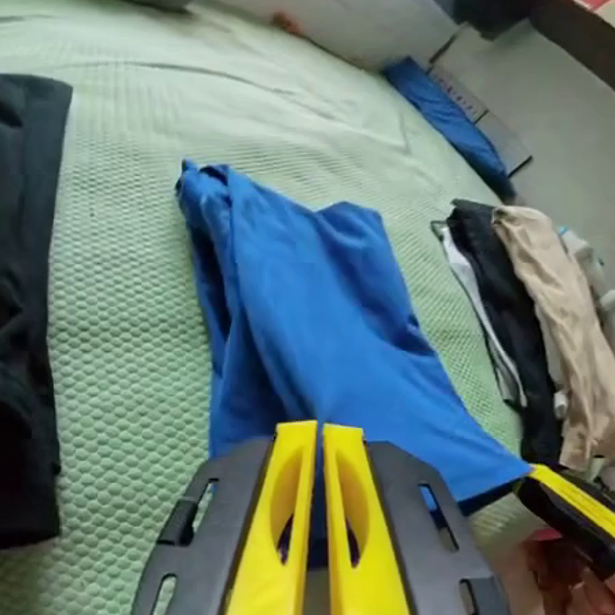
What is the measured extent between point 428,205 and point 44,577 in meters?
0.895

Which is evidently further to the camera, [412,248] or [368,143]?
[368,143]

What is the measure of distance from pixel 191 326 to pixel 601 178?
1.861m

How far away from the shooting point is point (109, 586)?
0.591 ft

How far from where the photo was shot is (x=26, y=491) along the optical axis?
14.4 cm

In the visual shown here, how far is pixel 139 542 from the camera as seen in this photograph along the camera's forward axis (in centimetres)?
20.8

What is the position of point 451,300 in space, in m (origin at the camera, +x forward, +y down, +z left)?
(0.620, -0.021, -0.234)

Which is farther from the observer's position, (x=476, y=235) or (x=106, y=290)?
(x=476, y=235)

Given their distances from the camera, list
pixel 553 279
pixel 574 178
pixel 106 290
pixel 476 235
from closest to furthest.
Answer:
pixel 106 290 → pixel 553 279 → pixel 476 235 → pixel 574 178

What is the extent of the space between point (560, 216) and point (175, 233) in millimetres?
1765

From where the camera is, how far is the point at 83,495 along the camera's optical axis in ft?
0.679

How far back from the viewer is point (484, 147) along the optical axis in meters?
1.649

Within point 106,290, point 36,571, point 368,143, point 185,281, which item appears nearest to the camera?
point 36,571

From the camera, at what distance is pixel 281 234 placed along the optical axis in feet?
1.366

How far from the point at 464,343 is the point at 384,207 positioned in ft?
0.952

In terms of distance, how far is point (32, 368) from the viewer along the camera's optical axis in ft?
0.624

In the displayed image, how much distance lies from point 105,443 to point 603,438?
29.43 inches

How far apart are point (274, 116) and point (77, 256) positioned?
527mm

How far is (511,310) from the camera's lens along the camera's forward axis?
598 mm

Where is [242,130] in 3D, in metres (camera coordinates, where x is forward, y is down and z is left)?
(0.605, -0.287, 0.100)

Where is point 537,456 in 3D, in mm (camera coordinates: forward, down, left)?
(467, 190, -335)

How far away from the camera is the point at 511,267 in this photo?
2.059 feet

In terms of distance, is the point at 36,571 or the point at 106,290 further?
the point at 106,290
